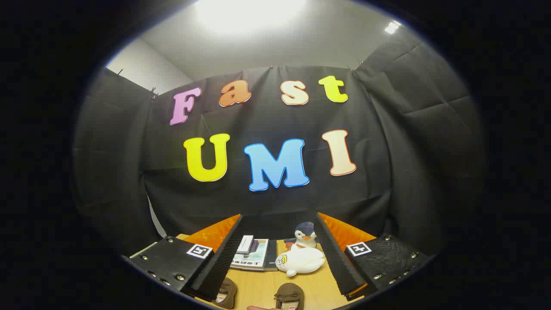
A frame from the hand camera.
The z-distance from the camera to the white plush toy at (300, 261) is 379 millimeters.
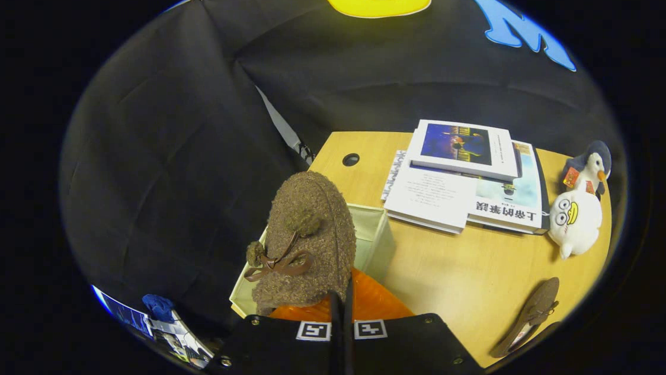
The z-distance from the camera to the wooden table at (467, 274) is 278 millimeters.
